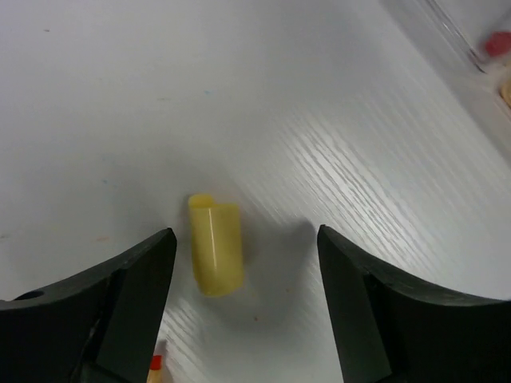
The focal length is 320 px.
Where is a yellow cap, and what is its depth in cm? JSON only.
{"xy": [217, 255], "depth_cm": 14.0}
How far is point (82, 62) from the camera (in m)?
0.145
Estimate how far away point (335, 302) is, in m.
0.118
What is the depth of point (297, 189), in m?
0.157
